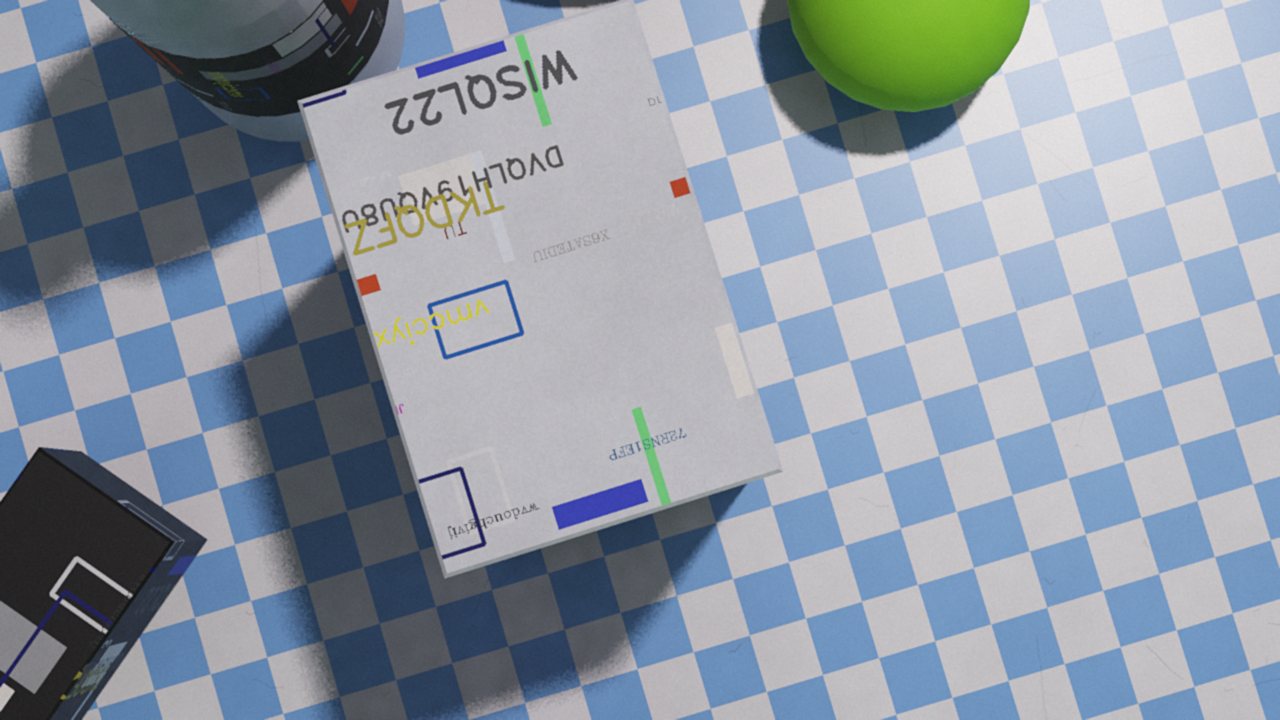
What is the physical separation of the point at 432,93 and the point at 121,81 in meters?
0.19

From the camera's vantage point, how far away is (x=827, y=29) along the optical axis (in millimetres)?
577

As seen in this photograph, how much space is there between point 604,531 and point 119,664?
0.422 feet

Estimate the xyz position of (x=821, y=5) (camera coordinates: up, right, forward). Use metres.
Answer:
(0.086, 0.044, 0.576)

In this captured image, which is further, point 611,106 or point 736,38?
point 736,38

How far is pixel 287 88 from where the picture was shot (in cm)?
55.2

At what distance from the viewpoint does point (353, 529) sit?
0.61 m

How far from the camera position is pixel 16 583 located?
1.868 feet

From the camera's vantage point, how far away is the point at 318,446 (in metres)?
0.62

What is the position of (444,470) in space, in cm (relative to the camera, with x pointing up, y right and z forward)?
(-2.1, -3.7, 45.5)

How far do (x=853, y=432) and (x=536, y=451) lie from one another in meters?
0.18

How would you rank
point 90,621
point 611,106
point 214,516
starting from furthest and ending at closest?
1. point 214,516
2. point 90,621
3. point 611,106

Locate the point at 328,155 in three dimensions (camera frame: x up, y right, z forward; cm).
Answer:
(3.9, -6.0, 45.9)

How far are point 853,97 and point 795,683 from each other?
0.15m

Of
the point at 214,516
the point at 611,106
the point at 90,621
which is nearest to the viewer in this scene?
the point at 611,106

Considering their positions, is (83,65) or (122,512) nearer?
(122,512)

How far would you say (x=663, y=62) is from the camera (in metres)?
0.62

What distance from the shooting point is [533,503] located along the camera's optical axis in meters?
0.46

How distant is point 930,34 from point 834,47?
2.4cm

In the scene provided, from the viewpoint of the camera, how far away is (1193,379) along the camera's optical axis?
61.6 cm

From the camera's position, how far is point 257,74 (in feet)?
1.74

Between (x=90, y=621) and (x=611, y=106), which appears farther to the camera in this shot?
(x=90, y=621)

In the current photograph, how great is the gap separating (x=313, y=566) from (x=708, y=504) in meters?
0.10
